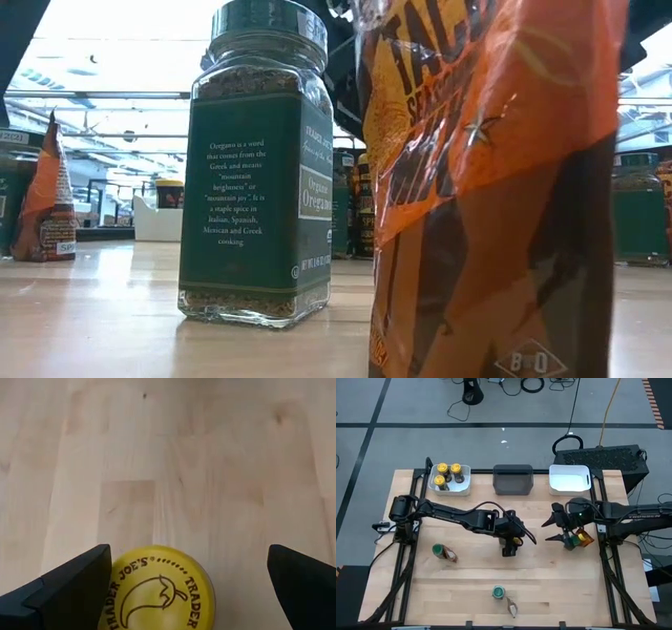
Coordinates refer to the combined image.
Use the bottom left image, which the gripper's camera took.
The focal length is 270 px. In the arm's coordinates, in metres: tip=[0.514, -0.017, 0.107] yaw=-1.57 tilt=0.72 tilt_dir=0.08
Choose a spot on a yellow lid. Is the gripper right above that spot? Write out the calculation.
Yellow lid: pixel (156, 602)
Going straight down, the gripper lands at: (189, 560)
Gap right in the picture ~ -0.013 m
Gap up in the picture ~ -0.016 m
Picture right, in the arm's axes = (cos(yaw), sin(yaw)) = (cos(-1.57), sin(-1.57)) = (0.001, -1.000)
Picture up, in the arm's axes = (-sin(yaw), cos(yaw)) = (1.000, 0.001)
Move = gap right * picture right + gap up * picture up = -0.013 * (0.001, -1.000) + (-0.016) * (1.000, 0.001) = (-0.016, 0.013) m
New position = tip + move = (0.514, -0.017) + (-0.016, 0.013) = (0.498, -0.004) m
Distance to move = sqrt((-0.016)**2 + 0.013**2) = 0.021 m
Lined up (within 0.02 m)? 0.021 >= 0.02, so no
